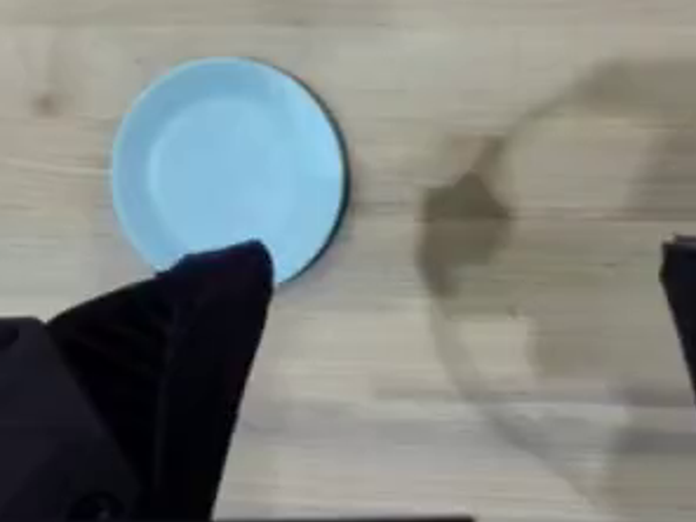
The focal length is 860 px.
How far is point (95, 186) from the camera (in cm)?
42.7
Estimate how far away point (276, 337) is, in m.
0.424
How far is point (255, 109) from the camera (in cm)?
41.2
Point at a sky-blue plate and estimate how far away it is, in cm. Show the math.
Pixel: (229, 165)
Opposite edges: (112, 153), (348, 181)
Size in the image = sqrt((348 - 112)^2 + (181 - 153)^2) = 238 px
Actual size ≈ 11.7 cm
Depth = focal length * actual size / size in the image = 860 * 11.7 / 238 = 42.3 cm
